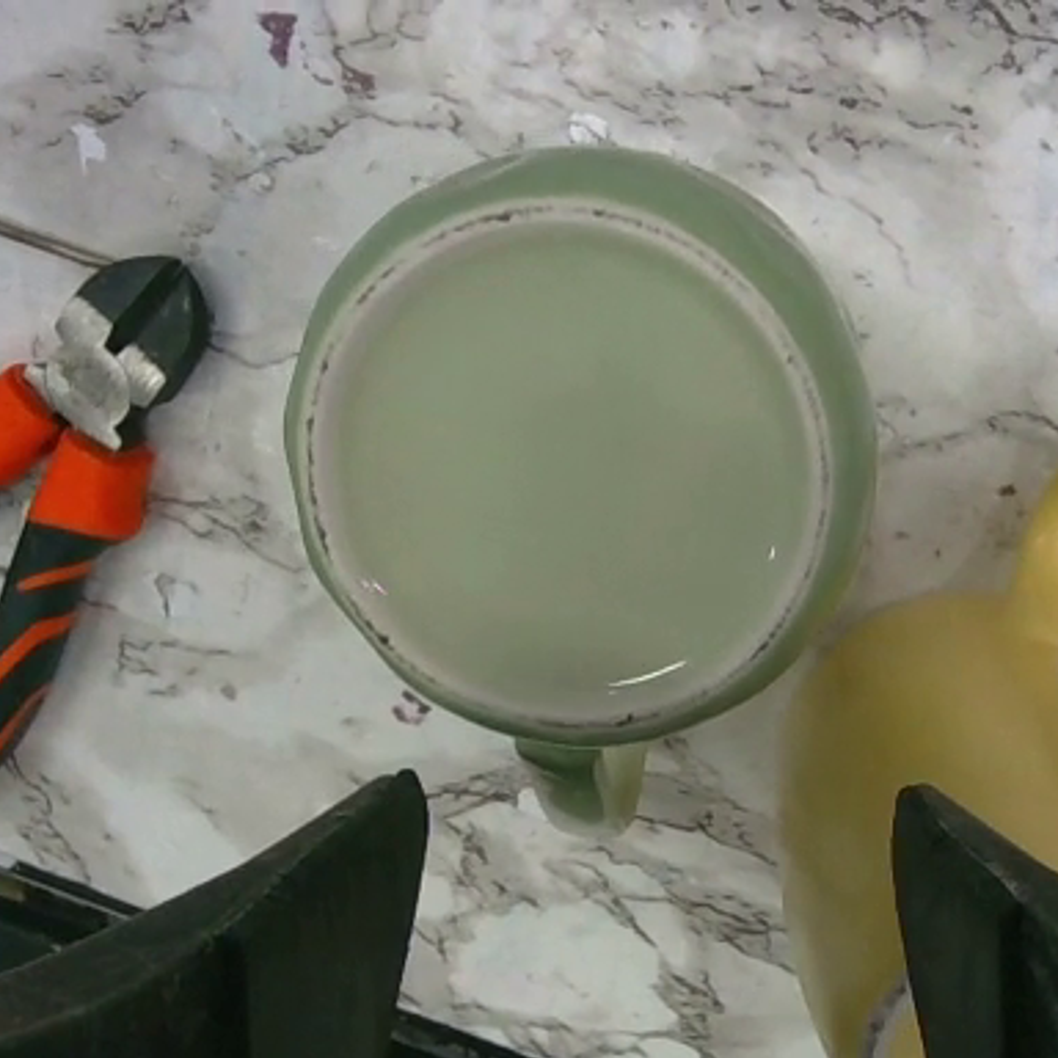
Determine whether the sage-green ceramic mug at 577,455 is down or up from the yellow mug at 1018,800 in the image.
Up.
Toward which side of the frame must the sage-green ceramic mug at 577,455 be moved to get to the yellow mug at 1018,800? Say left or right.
Right.
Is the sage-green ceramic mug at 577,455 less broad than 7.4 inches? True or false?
True.
